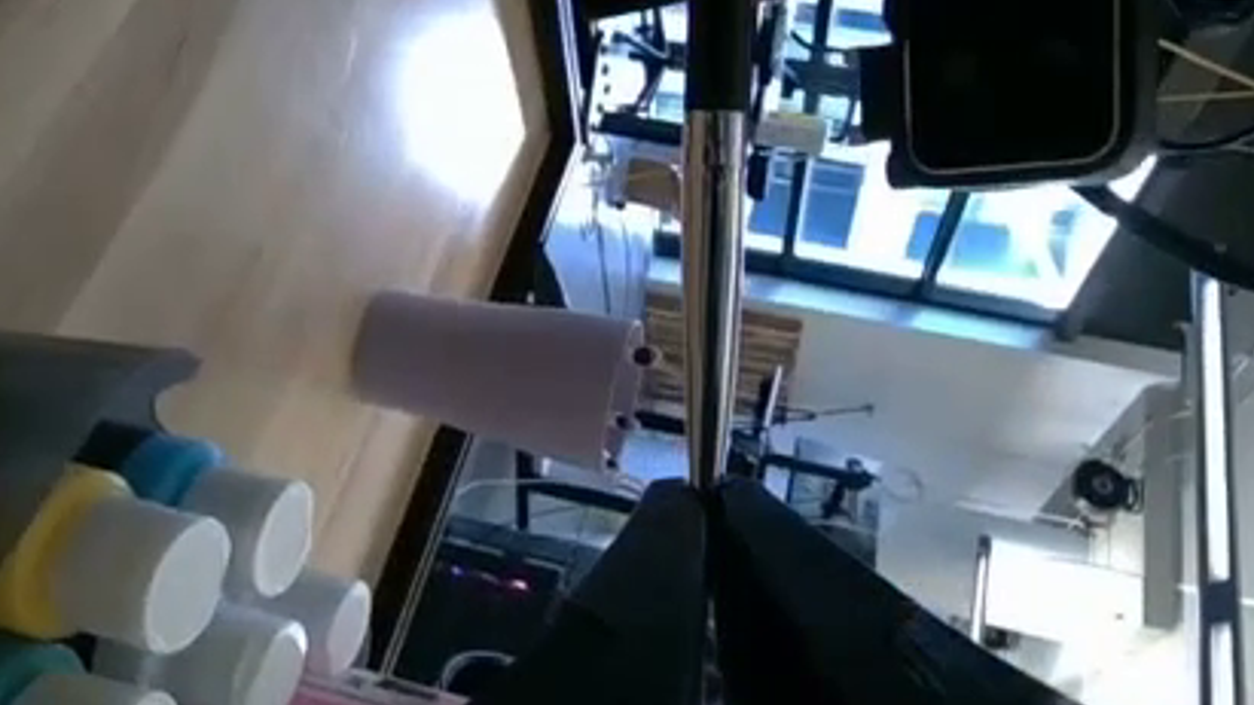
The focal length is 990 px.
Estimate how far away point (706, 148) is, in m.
0.10
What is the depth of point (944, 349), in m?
4.76
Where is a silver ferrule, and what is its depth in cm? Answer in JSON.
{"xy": [715, 129], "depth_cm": 9.8}
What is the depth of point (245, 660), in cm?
22.3
